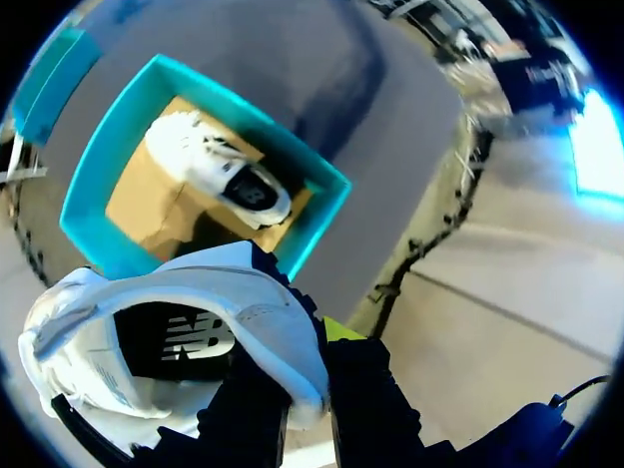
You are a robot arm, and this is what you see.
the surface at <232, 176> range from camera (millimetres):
250
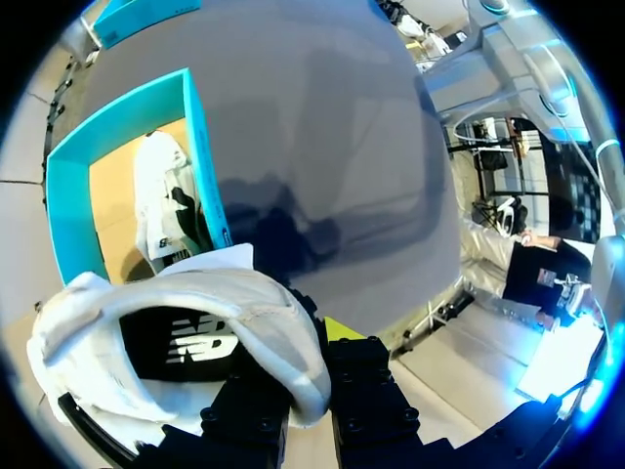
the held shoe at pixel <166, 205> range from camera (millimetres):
224
